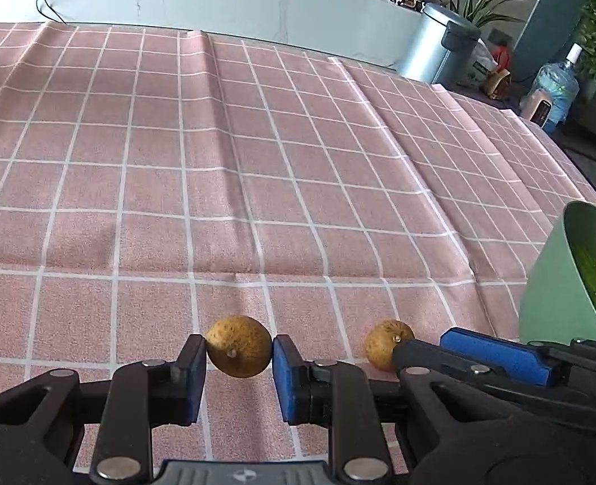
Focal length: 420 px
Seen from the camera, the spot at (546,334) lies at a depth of 0.210 metres.
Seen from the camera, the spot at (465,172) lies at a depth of 0.399 metres.
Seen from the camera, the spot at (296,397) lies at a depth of 0.102 metres.
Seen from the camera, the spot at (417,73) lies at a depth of 1.527 metres.
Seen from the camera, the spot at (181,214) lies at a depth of 0.234 metres.
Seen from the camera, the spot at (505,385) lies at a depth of 0.119 metres.
